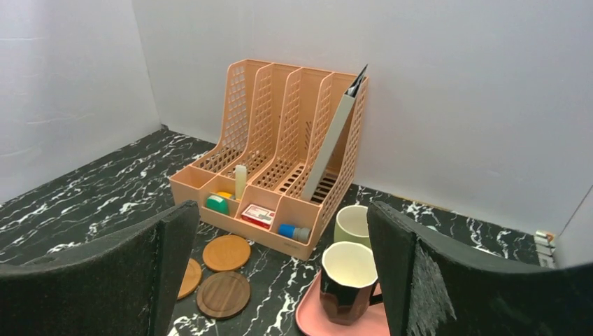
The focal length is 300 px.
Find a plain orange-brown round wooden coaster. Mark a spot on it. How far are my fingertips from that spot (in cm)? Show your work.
Where the fingertips would meet: at (281, 207), depth ≈ 14.9 cm
Plain orange-brown round wooden coaster: at (227, 251), depth ≈ 58.3 cm
Forward = object depth - fingertip depth = 58.3 - 14.9 = 43.4 cm
Right of the fingertips ≈ -12.6 cm
Down from the fingertips ≈ 13.7 cm
Distance = √(forward² + right² + down²) = √(43.4² + (-12.6)² + 13.7²) = 47.2 cm
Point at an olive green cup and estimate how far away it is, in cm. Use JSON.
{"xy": [351, 231], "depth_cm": 54.5}
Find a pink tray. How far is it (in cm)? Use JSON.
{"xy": [375, 318], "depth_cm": 47.8}
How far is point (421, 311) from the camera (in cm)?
8.8
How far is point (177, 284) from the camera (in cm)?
12.5
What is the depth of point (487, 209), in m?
0.693
